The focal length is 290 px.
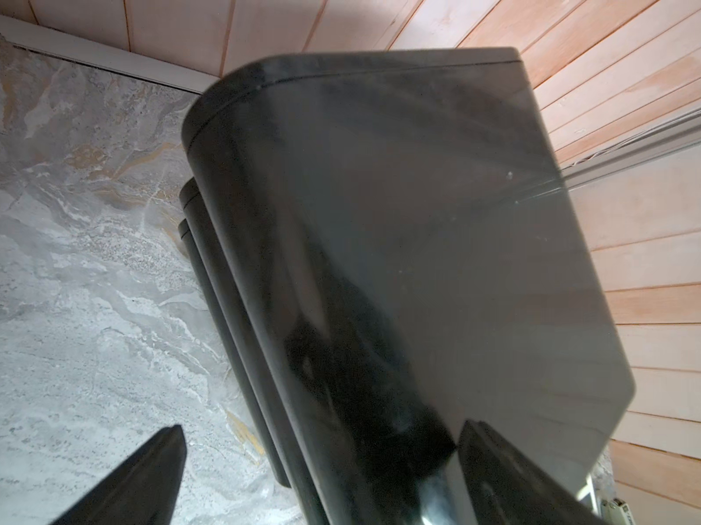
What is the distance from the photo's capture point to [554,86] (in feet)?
1.278

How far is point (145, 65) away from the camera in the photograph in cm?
23.9

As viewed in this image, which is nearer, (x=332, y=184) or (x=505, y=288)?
(x=332, y=184)

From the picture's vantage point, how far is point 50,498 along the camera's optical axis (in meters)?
0.165

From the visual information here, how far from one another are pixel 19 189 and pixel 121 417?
16.3cm

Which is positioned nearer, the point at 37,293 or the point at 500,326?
the point at 500,326

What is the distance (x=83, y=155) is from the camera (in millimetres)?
202

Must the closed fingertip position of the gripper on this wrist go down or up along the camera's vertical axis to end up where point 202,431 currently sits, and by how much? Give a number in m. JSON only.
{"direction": "down", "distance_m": 0.070}

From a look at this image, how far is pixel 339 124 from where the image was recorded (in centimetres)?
10.4

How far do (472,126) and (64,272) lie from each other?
0.885ft

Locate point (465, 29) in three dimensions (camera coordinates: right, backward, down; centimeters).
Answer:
(10.6, -29.0, -20.4)

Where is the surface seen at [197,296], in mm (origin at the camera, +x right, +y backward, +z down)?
(-126, -229, 26)

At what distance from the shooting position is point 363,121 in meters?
0.111

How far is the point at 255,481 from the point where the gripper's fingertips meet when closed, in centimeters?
19.0

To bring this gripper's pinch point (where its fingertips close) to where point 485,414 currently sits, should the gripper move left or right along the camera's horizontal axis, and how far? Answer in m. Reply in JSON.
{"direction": "right", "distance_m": 0.056}

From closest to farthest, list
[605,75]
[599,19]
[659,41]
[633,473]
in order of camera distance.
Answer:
[599,19] < [659,41] < [605,75] < [633,473]

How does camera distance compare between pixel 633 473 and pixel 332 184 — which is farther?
pixel 633 473

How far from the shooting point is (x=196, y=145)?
90mm

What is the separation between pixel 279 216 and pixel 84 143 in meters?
0.227

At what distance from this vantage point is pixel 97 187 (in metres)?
0.204

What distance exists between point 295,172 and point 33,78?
257mm

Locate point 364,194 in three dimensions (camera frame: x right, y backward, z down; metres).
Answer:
(0.004, -0.103, -0.022)

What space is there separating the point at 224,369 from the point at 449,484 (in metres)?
0.195

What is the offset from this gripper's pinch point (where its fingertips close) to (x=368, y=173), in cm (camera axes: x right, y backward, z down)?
(1.5, -1.3, -8.2)

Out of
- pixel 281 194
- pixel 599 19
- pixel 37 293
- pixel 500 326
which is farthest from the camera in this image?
pixel 599 19

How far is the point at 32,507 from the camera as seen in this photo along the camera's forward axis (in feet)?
0.524
